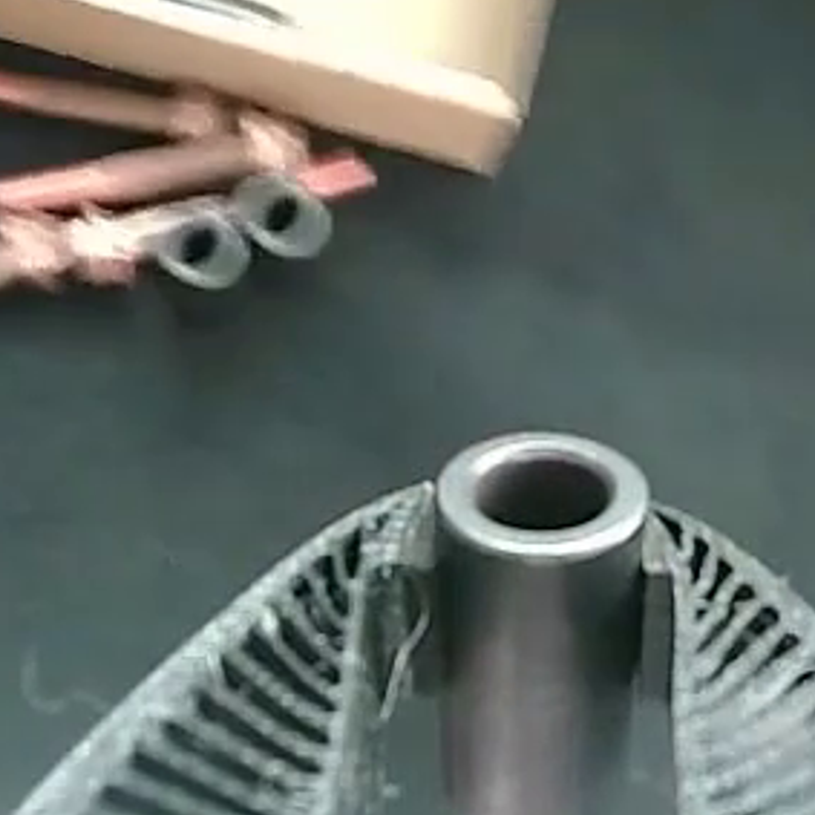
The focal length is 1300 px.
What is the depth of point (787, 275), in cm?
37.9
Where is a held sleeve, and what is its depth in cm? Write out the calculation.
Position in the image: (539, 698)
Opposite edges: (439, 643), (640, 643)
Span in pixels = 640 - 439 = 201 px
True span ≈ 1.9 cm
Depth = focal length × true span / span in pixels = 1300 × 1.9 / 201 = 12.3 cm
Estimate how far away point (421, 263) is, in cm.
35.2
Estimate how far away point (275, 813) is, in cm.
9.0
